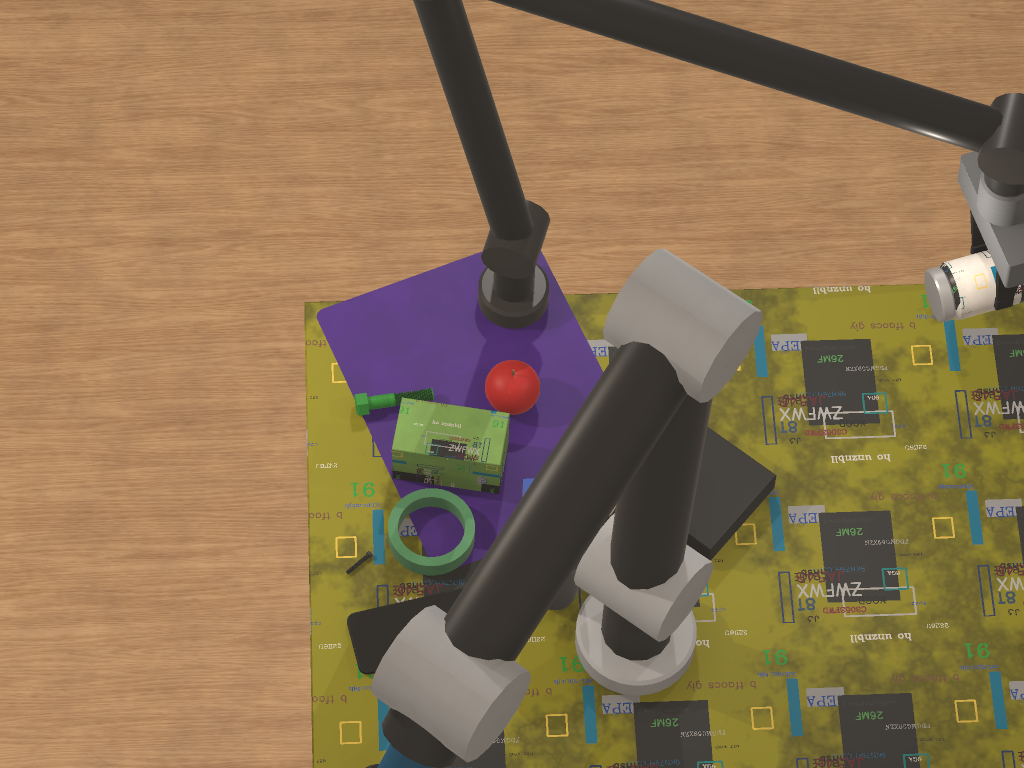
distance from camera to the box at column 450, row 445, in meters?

3.65

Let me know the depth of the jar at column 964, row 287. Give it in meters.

3.48

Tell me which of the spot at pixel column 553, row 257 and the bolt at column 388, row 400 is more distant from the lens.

spot at pixel column 553, row 257

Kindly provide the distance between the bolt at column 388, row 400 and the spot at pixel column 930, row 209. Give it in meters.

1.47

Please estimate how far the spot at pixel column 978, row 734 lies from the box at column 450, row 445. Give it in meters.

0.67

